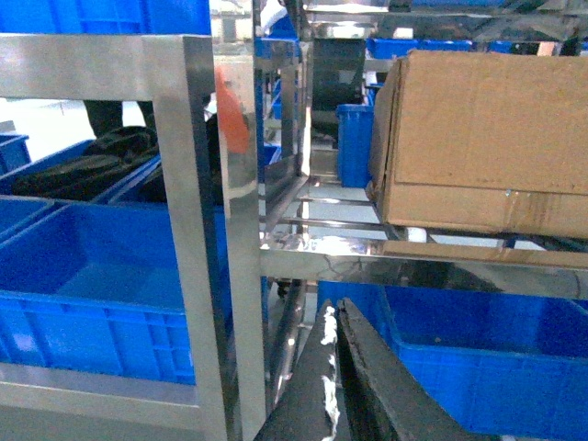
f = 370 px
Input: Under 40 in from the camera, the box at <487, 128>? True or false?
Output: true
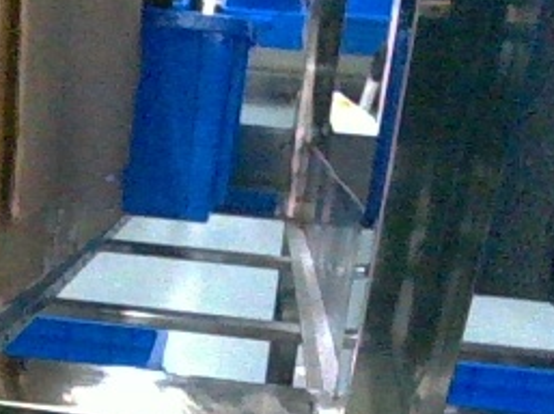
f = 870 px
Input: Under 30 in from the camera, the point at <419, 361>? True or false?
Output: true
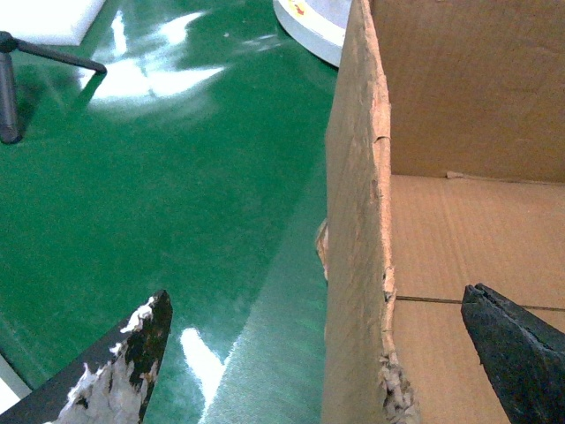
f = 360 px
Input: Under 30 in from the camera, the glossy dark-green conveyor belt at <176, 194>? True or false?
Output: true
